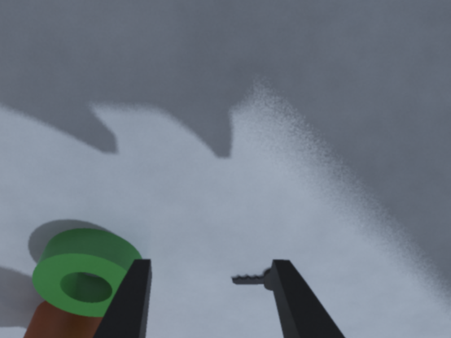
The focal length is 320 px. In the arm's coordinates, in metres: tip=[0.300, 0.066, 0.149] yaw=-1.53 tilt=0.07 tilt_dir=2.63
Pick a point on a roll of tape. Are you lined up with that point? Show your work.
Roll of tape: at (83, 257)
Going straight down, the gripper lands at: (209, 183)
Error right in the image ≈ -0.070 m
Error up in the image ≈ -0.039 m
Image right, in the arm's axes = (cos(yaw), sin(yaw)) = (cos(-1.53), sin(-1.53)) = (0.041, -0.999)
Image up, in the arm's axes = (-sin(yaw), cos(yaw)) = (0.999, 0.041)
Move = error right × image right + error up × image up = -0.070 × (0.041, -0.999) + (-0.039) × (0.999, 0.041) = (-0.042, 0.068) m
Target = tip + move = (0.300, 0.066) + (-0.042, 0.068) = (0.258, 0.134) m
Distance to move = √((-0.042)² + 0.068²) = 0.080 m
Lined up (within 0.02 m)? 0.080 ≥ 0.02, so no
